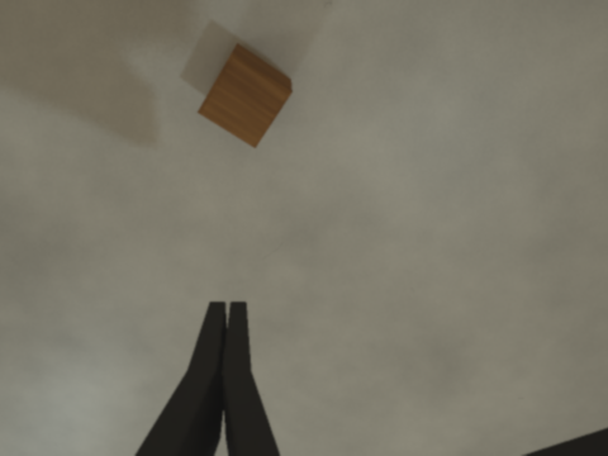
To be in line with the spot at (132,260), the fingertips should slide 2 inches left.
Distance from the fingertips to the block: 3 inches.
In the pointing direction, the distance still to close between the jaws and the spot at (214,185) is 4 inches.
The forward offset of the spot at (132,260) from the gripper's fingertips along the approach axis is 4 inches.
